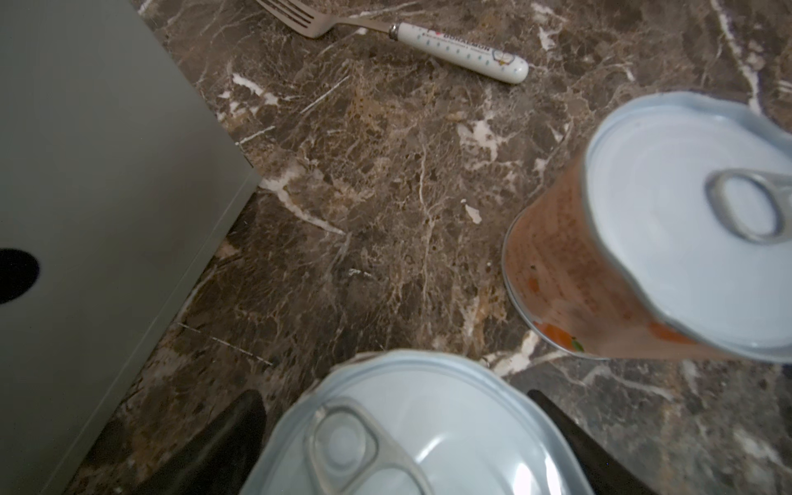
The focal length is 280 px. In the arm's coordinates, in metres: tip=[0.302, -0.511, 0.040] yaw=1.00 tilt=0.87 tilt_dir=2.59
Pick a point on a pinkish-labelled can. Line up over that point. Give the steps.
Pinkish-labelled can: at (407, 428)
Where the gripper would land: (390, 406)
Error right in the picture ≈ 0.004 m
Error up in the picture ≈ -0.001 m
Picture right, in the arm's axes = (cos(yaw), sin(yaw)) = (cos(1.00), sin(1.00)) = (0.540, 0.841)
Picture up, in the arm's axes = (-sin(yaw), cos(yaw)) = (-0.841, 0.540)
Move = error right × picture right + error up × picture up = 0.004 × (0.540, 0.841) + (-0.001) × (-0.841, 0.540) = (0.003, 0.003) m
New position = tip + move = (0.302, -0.511) + (0.003, 0.003) = (0.305, -0.508) m
Length of the move = √(0.003² + 0.003²) = 0.004 m
Lined up to begin with (within 0.02 m)? 0.004 < 0.02, so yes
